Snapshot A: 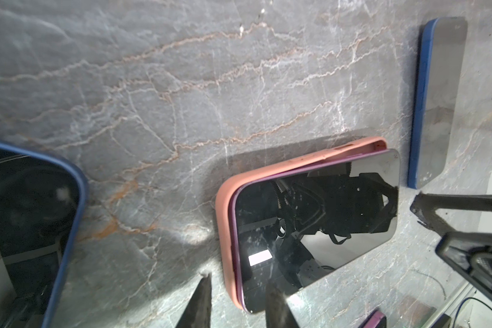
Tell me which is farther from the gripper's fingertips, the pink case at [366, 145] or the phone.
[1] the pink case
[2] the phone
[2]
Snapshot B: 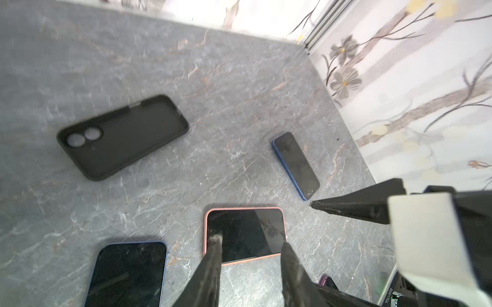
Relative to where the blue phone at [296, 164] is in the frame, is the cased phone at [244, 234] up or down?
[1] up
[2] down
[2]
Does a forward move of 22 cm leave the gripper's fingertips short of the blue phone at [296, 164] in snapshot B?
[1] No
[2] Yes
[2]
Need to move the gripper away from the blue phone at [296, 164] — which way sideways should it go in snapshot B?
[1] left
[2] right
[1]
